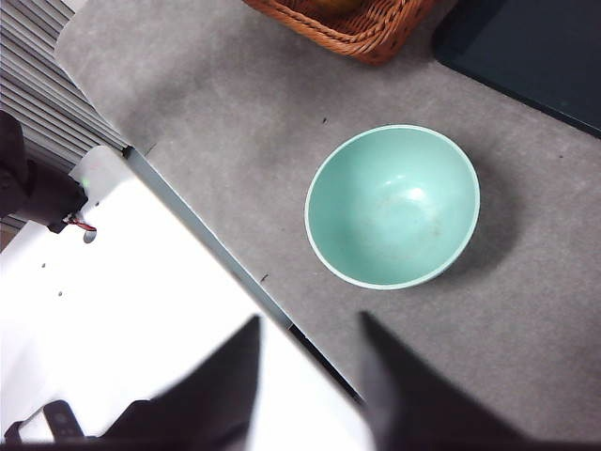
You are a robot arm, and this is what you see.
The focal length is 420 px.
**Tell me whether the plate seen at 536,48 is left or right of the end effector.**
right

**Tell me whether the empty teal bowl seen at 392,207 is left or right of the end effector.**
right

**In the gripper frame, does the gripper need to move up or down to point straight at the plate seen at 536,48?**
up

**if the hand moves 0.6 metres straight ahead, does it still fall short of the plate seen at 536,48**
Nope.

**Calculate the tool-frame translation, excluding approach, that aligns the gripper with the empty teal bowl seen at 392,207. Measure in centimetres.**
right by 7, then down by 4

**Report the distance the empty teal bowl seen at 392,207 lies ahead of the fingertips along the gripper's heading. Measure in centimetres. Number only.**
22

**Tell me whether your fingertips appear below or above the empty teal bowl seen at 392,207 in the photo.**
Below.

